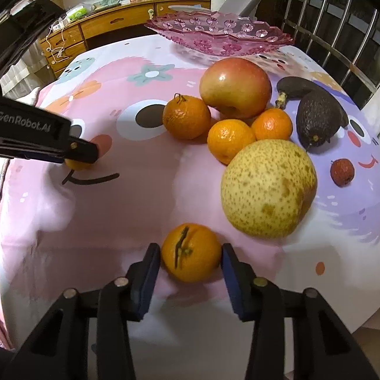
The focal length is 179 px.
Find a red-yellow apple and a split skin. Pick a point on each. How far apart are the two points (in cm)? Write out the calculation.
Red-yellow apple: pixel (234, 83), depth ≈ 11.5 cm
Split skin: pixel (191, 253), depth ≈ 10.1 cm
Gap across the image ≈ 12.7 cm
Depth gap = 11.5 - 10.1 = 1.4 cm
Total distance = sqrt(gap across the image^2 + depth gap^2) = sqrt(12.7^2 + 1.4^2) = 12.8 cm
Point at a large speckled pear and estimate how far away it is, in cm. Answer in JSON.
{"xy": [268, 188], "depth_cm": 8.5}
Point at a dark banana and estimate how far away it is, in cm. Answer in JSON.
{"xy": [294, 87], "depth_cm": 18.3}
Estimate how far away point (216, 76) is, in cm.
11.9
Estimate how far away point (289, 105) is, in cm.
19.3
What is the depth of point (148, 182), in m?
0.15
